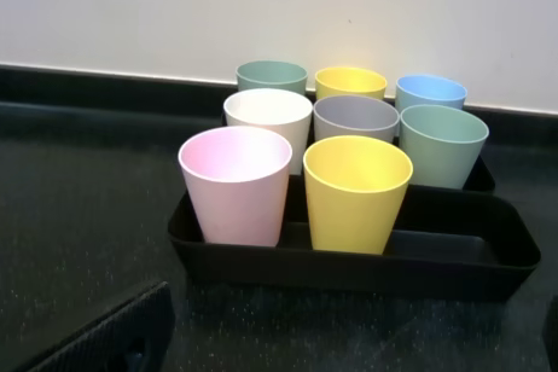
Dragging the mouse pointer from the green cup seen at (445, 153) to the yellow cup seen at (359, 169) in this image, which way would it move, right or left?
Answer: Left.
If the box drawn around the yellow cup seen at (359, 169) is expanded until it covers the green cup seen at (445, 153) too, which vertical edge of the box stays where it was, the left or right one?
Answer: Left.
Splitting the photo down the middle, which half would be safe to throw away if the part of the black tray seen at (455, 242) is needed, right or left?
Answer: Left.
